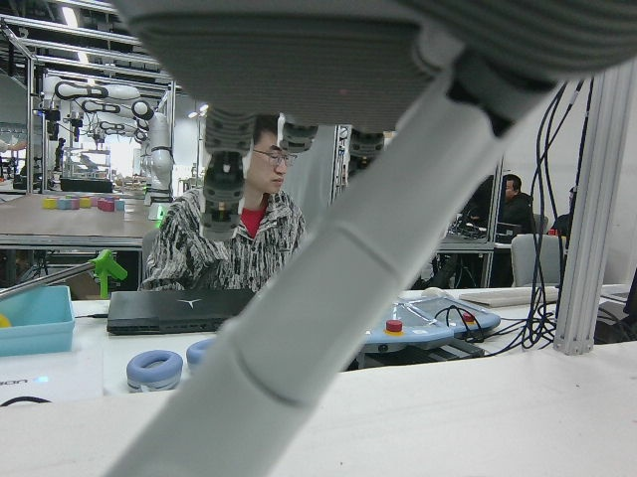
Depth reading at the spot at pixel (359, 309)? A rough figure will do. 8 cm
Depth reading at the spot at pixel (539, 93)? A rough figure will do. 7 cm
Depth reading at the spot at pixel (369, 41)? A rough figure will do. 8 cm
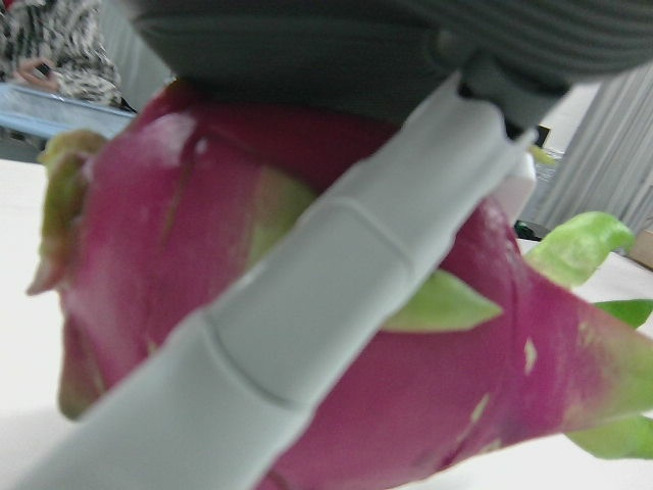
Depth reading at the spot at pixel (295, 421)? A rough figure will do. 7 cm
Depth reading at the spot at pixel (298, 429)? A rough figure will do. 7 cm
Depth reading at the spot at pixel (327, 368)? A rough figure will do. 7 cm
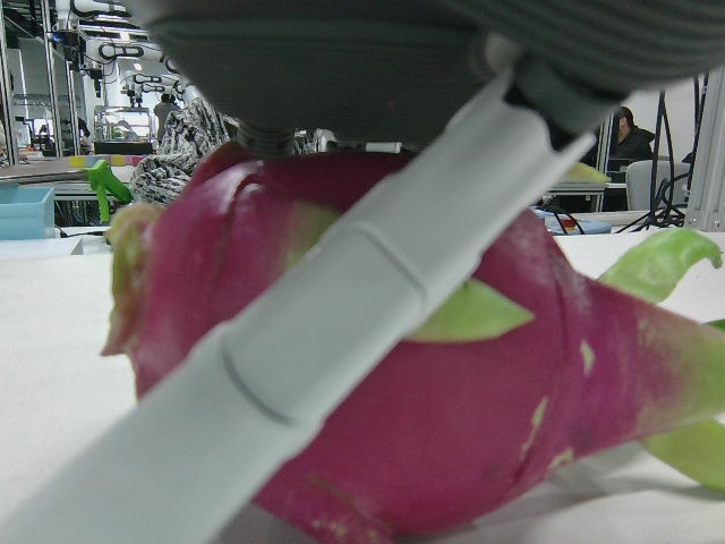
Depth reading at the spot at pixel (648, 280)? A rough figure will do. 19 cm
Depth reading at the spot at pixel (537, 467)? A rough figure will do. 11 cm
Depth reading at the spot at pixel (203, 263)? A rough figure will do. 11 cm
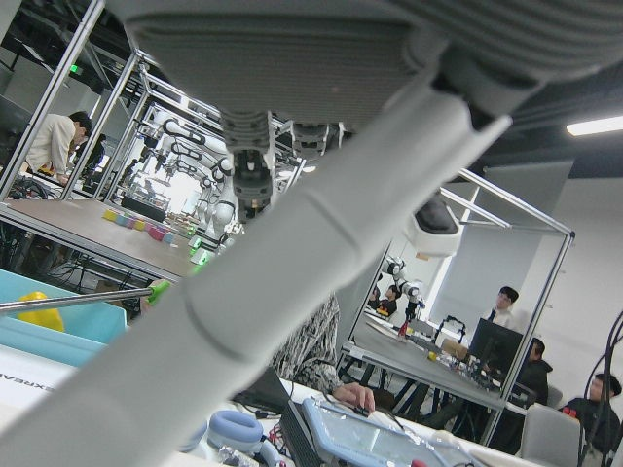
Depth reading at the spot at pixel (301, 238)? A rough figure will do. 6 cm
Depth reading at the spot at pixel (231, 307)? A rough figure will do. 6 cm
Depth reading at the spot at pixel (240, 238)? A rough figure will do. 7 cm
